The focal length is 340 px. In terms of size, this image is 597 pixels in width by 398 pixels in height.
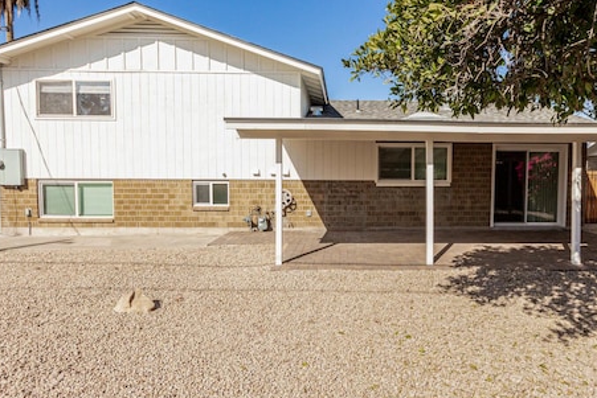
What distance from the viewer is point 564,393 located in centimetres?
264

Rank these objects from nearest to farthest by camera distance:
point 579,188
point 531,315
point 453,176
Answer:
point 531,315 < point 579,188 < point 453,176

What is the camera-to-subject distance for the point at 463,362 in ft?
10.4

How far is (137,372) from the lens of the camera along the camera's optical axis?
345 cm

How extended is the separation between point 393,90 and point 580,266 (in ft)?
16.8

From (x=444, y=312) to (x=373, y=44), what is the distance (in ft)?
11.1

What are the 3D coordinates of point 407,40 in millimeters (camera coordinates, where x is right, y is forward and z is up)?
(1098, 3230, 1595)

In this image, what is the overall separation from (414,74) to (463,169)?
22.6 ft

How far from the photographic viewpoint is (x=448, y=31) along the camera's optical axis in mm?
2882

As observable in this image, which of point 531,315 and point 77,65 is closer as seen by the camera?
point 531,315

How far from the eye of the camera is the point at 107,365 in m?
3.60

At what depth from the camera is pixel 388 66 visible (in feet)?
11.9

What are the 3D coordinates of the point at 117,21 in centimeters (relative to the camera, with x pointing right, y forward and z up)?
(-461, 944, 466)

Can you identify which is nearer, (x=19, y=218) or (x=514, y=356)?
(x=514, y=356)

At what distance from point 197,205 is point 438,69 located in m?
8.01

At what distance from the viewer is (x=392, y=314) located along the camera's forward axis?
435 centimetres

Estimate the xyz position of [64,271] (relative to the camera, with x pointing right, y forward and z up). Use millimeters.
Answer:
(-4047, 6860, -1243)

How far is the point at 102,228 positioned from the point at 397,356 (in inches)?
361

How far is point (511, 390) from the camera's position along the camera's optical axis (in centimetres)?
274

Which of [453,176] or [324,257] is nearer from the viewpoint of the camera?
[324,257]

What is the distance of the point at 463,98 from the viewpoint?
3392 mm

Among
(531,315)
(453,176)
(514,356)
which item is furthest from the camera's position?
(453,176)

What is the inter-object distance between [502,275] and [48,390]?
5.87 m
